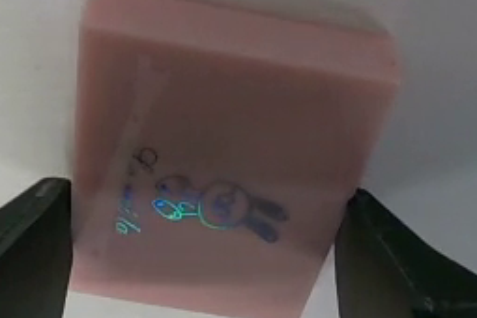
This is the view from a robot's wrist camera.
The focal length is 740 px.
The width across the pink compact at (227, 120) works out to 0.050m.
In camera coordinates, the pink compact at (227, 120) has a depth of 0.123m.
